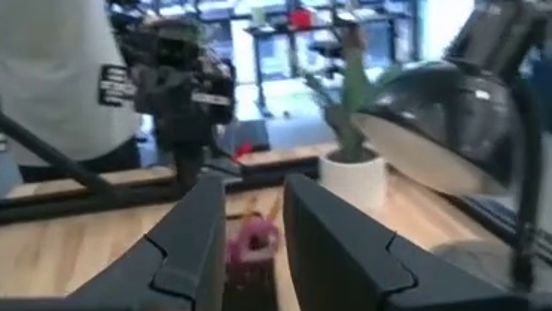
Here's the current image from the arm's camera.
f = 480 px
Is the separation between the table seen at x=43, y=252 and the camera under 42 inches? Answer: Yes.
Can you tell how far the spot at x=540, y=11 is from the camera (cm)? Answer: 38.7 centimetres.
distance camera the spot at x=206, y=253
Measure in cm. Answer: 7.0 centimetres.
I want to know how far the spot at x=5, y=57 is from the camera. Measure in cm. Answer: 115.0 centimetres.
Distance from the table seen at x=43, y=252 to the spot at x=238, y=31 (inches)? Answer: 148.1 inches.
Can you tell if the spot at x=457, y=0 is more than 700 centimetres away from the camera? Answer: No.
